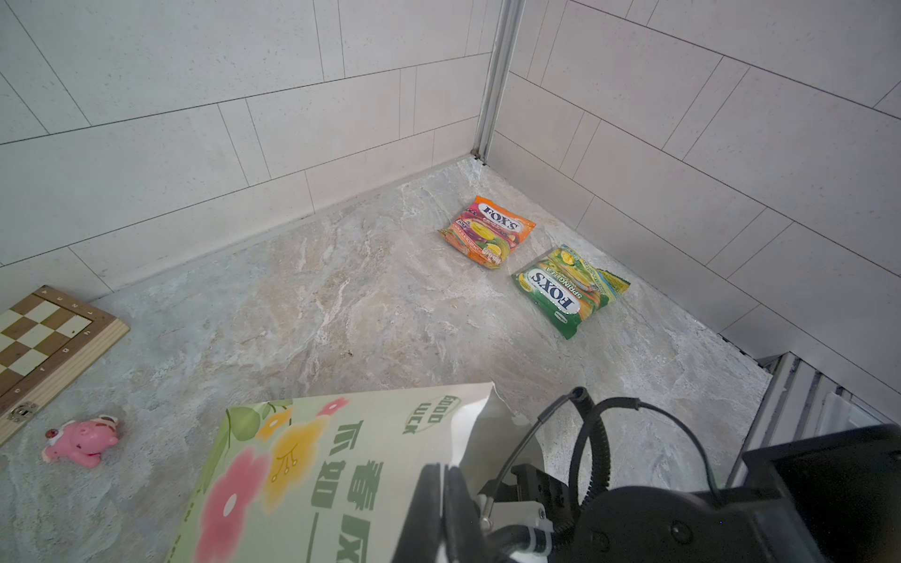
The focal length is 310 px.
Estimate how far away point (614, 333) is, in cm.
52.0
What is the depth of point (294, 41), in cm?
44.5
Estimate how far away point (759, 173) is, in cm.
47.6
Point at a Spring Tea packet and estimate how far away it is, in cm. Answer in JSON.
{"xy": [564, 284], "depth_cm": 52.3}
